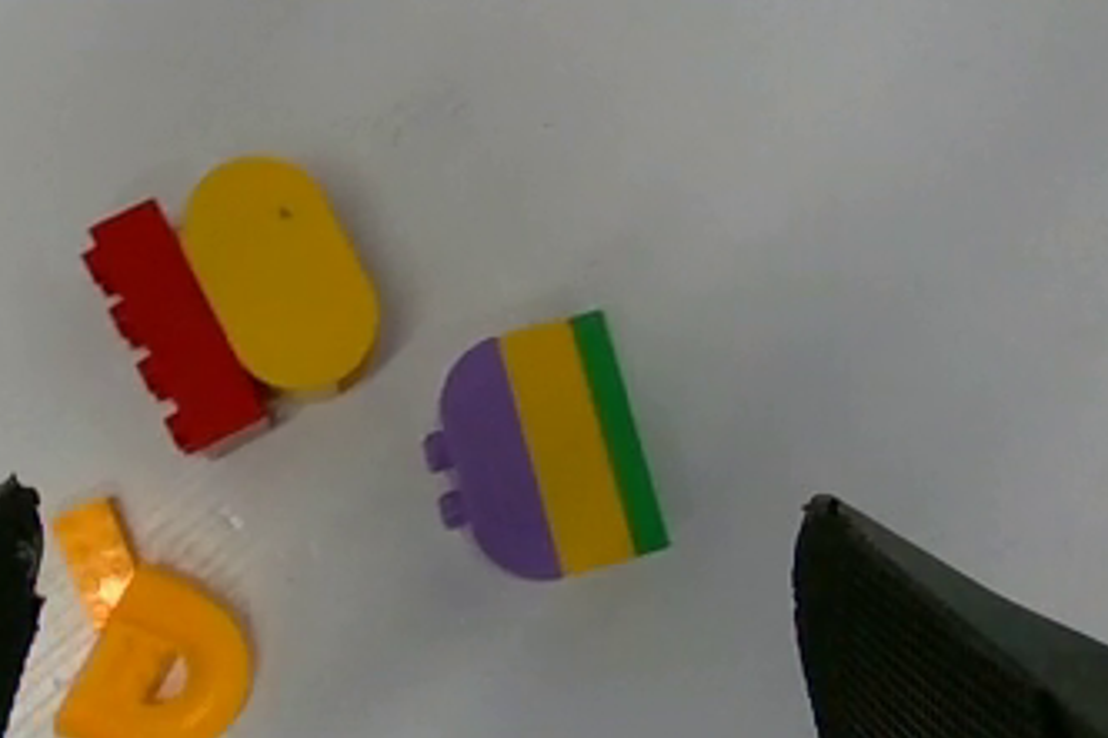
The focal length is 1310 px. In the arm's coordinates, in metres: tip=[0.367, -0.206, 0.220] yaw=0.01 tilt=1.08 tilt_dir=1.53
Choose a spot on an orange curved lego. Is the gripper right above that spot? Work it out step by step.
Orange curved lego: at (271, 252)
Spot straight below the gripper: (380, 576)
Offset right in the image ~ -0.029 m
Offset up in the image ~ 0.080 m
Image right, in the arm's axes = (cos(yaw), sin(yaw)) = (cos(0.01), sin(0.01)) = (1.000, 0.010)
Image up, in the arm's axes = (-sin(yaw), cos(yaw)) = (-0.010, 1.000)
Move = offset right * image right + offset up * image up = -0.029 * (1.000, 0.010) + 0.080 * (-0.010, 1.000) = (-0.030, 0.080) m
Target = tip + move = (0.367, -0.206) + (-0.030, 0.080) = (0.337, -0.126) m
Distance to move = sqrt((-0.030)**2 + 0.080**2) = 0.085 m
Lined up (within 0.02 m)? 0.085 >= 0.02, so no
